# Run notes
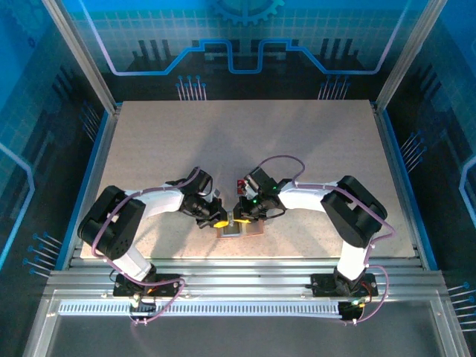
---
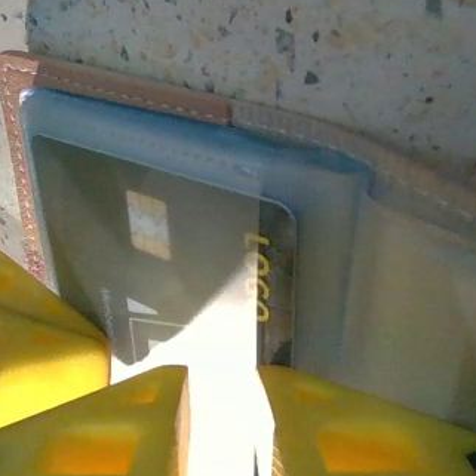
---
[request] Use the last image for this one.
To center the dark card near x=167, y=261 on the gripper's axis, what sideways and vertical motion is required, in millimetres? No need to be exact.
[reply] Left by 9 millimetres and up by 18 millimetres
